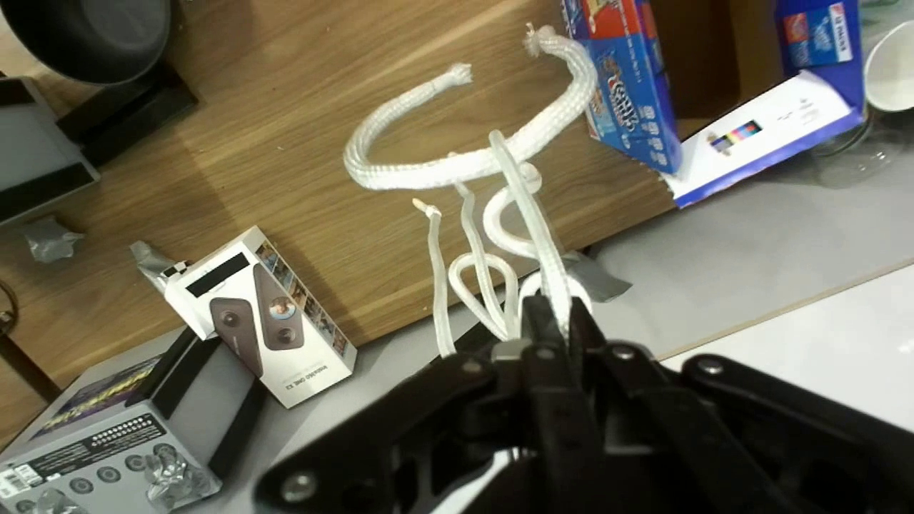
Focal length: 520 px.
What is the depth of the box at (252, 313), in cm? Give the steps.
Physical span ≈ 23.5 cm
Endpoints: (207, 257), (316, 393)
Apparent span = sqrt((316 - 207)^2 + (393 - 257)^2) = 174 px
Distance from the camera = focal length * physical span / apparent span = 520 * 23.5 / 174 = 70.2 cm
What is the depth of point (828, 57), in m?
0.44
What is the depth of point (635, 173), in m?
0.69
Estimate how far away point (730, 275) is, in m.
0.59
